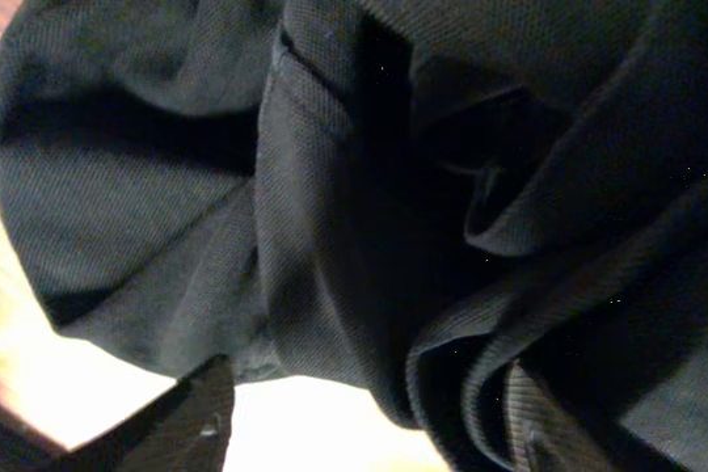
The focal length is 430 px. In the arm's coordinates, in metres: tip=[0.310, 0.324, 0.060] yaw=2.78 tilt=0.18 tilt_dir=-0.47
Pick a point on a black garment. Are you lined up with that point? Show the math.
Black garment: pixel (435, 202)
Going straight down, the gripper lands at: (374, 380)
Offset right in the picture ≈ 0.011 m
Offset up in the picture ≈ 0.035 m
Picture right, in the arm's axes = (cos(yaw), sin(yaw)) = (cos(2.78), sin(2.78)) = (-0.935, 0.354)
Picture up, in the arm's axes = (-sin(yaw), cos(yaw)) = (-0.354, -0.935)
Move = offset right * picture right + offset up * picture up = 0.011 * (-0.935, 0.354) + 0.035 * (-0.354, -0.935) = (-0.023, -0.029) m
New position = tip + move = (0.310, 0.324) + (-0.023, -0.029) = (0.287, 0.295) m
Distance to move = sqrt((-0.023)^2 + (-0.029)^2) = 0.037 m
Lined up (within 0.02 m)? 0.037 >= 0.02, so no
